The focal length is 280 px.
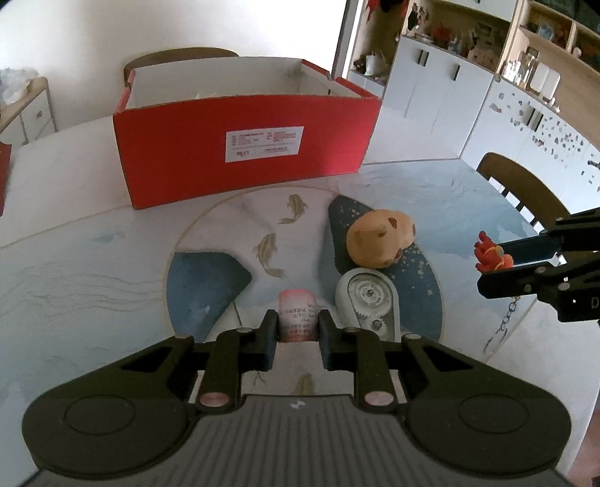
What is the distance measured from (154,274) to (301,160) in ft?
0.590

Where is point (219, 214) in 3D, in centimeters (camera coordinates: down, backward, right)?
(-3.2, -24.7, -7.1)

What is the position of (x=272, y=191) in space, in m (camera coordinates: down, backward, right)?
(-0.060, -0.281, -0.025)

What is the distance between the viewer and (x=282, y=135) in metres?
0.244

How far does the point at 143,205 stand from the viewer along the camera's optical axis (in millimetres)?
235

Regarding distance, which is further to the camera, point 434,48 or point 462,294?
point 434,48

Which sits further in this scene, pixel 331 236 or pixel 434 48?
pixel 434 48

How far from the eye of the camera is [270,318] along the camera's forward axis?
0.398ft

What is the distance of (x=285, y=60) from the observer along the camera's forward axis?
1.152 feet

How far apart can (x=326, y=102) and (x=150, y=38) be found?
897mm

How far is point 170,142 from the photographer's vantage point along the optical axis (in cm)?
20.1

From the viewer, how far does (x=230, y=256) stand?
217 mm

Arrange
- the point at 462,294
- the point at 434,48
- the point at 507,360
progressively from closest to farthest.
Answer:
the point at 507,360
the point at 462,294
the point at 434,48

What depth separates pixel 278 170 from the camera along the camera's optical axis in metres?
0.278

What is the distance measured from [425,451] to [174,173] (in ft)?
0.831

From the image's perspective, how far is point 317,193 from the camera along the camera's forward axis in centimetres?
29.0

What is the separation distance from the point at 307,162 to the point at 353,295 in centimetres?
15.6

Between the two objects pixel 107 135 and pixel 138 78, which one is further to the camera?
pixel 107 135

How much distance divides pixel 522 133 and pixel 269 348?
194.1 centimetres

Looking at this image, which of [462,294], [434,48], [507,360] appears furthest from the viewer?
[434,48]

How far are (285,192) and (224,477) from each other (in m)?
0.265

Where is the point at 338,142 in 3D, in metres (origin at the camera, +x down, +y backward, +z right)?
(-0.114, -0.279, 0.042)

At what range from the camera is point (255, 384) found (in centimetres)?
15.4
